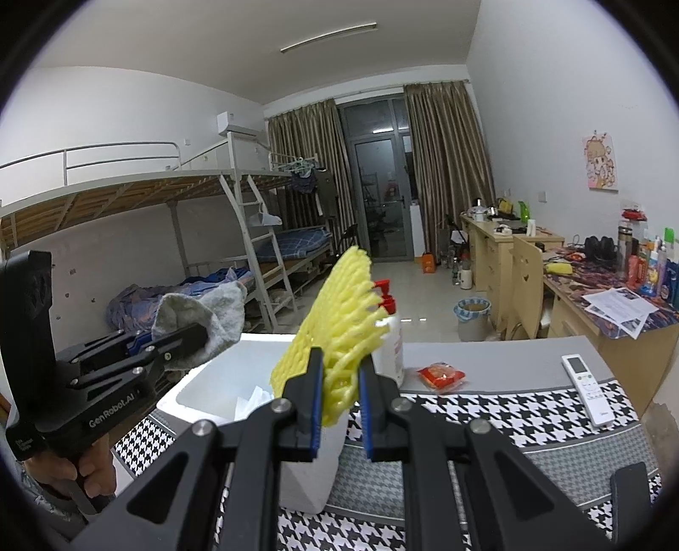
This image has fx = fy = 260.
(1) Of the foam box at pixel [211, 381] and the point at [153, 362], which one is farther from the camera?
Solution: The foam box at pixel [211, 381]
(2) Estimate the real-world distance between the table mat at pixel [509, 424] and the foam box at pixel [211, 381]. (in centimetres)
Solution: Approximately 42.8 centimetres
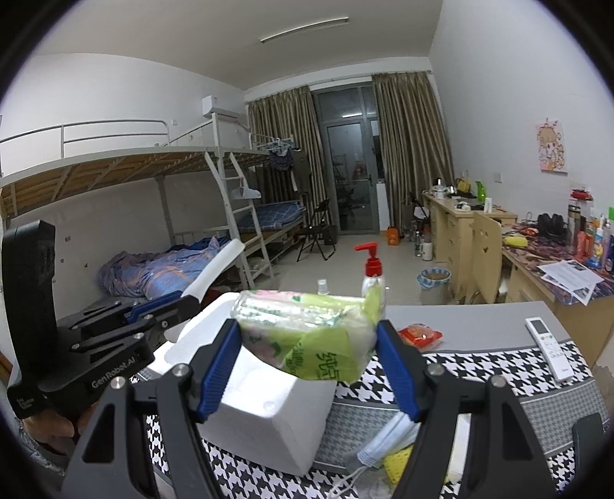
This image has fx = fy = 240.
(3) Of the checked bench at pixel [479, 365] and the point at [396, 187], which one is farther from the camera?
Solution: The point at [396, 187]
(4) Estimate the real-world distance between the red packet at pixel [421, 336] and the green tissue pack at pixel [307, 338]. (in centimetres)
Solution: Approximately 35.7 centimetres
